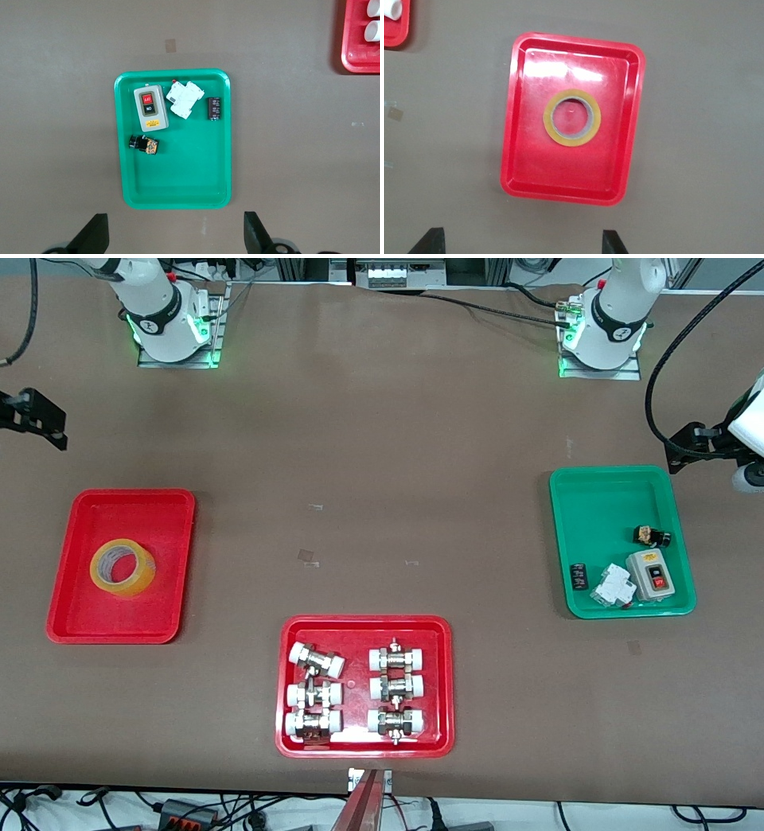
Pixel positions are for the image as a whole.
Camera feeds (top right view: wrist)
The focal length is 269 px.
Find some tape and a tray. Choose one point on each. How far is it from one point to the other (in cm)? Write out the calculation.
Tape: at (571, 117), depth ≈ 56.8 cm
Tray: at (521, 172), depth ≈ 58.2 cm
Offset in the image plane ≈ 15.9 cm
Depth offset = 58.2 − 56.8 = 1.4 cm
Total distance = √(offset in the image plane² + depth offset²) = √(15.9² + 1.4²) = 16.0 cm
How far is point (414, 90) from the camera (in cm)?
55.9
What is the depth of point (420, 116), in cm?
56.6
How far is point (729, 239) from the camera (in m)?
0.60
